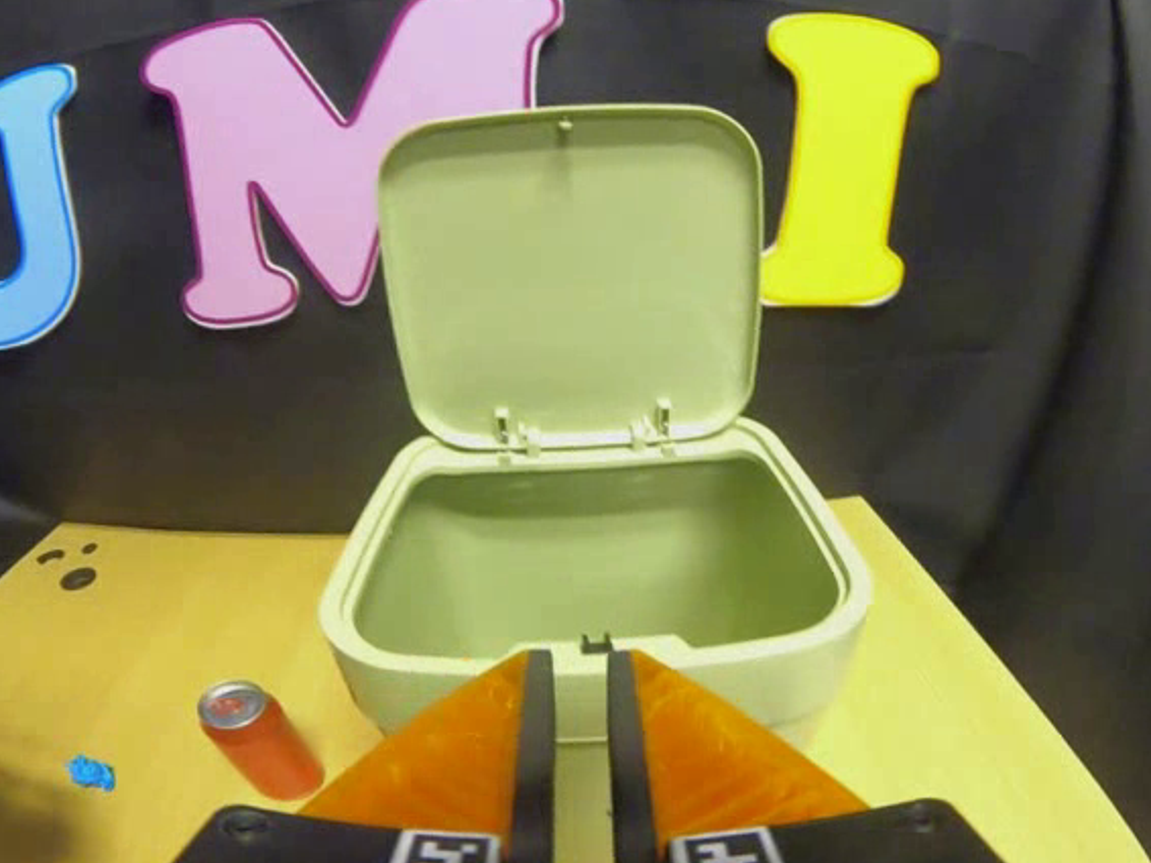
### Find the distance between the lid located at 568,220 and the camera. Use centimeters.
Around 30.6cm.

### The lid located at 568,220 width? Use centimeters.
18.8cm, roughly.

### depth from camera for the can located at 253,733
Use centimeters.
Around 34.0cm.

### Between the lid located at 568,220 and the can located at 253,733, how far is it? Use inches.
They're about 16.3in apart.

